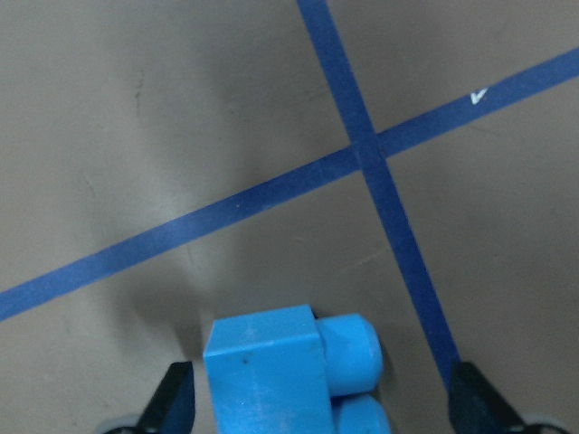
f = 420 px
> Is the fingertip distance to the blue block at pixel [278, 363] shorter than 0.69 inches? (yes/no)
no
